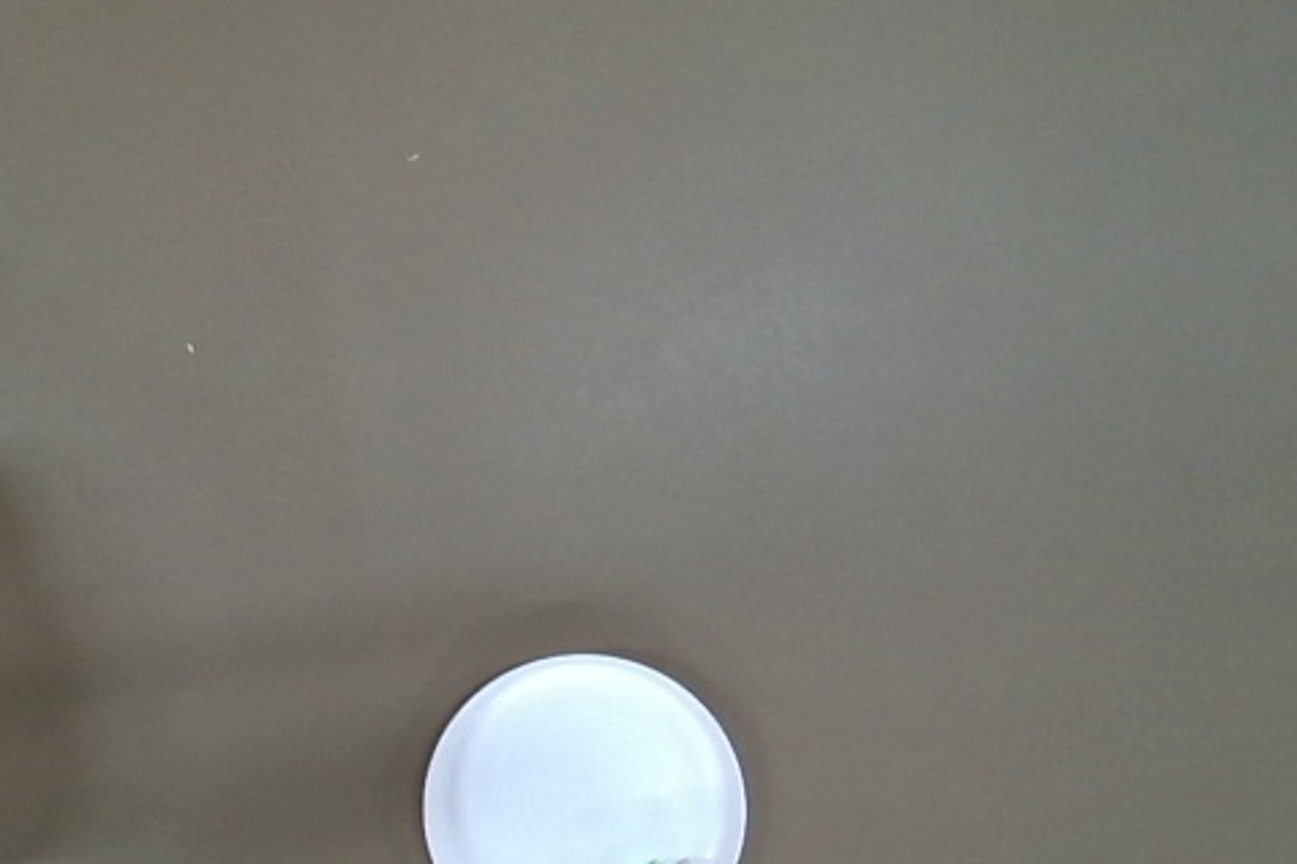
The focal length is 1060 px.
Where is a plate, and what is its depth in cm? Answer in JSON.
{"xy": [581, 769], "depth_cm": 61.3}
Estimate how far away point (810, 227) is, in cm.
58.0
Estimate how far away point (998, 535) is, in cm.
59.1
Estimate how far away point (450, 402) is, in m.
0.60
